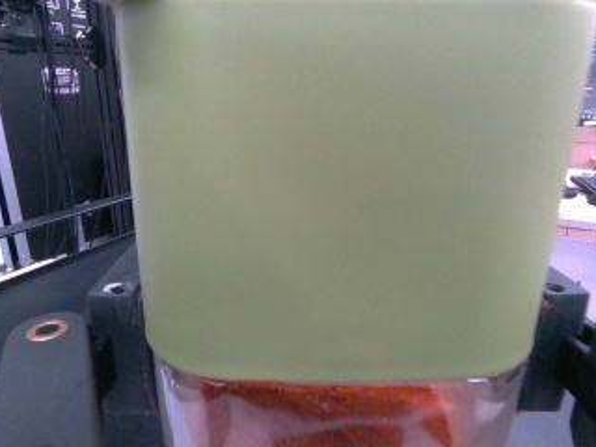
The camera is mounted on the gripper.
### What's the range from the camera to the spot at pixel 377,28?
A. 2.9 inches B. 1.8 inches C. 4.6 inches D. 1.1 inches
B

### Of the pale green lid at pixel 351,176 and the spot at pixel 10,60, which has the smaller depth?
A. the spot at pixel 10,60 B. the pale green lid at pixel 351,176
B

### How far is the spot at pixel 77,365 from where the picture was taken?
A. 4.9 inches B. 10.3 inches C. 2.3 inches
C

### What's the straight distance from the spot at pixel 274,144 over to the pale green lid at pixel 351,176?
0.4 inches

### How much farther than the spot at pixel 446,347 is the spot at pixel 21,99 from the camera?
A. 59.9 inches B. 28.4 inches
A

